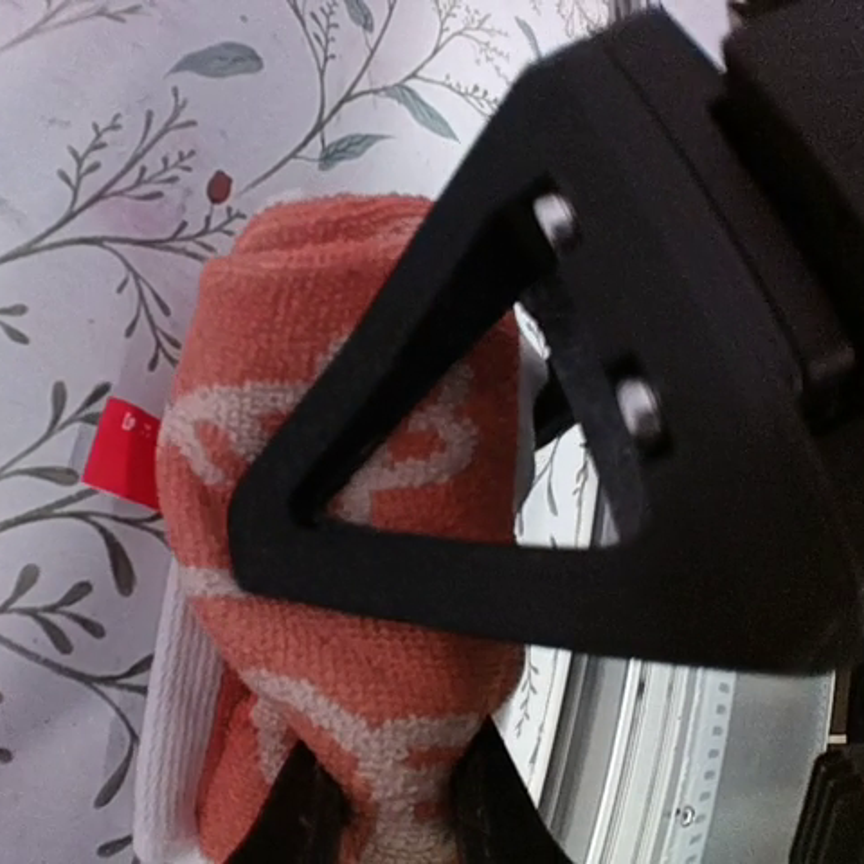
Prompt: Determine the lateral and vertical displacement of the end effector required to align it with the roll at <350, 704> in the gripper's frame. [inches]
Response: left by 0.2 / up by 1.0

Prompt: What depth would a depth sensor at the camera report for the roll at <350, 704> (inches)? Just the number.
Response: 2.8

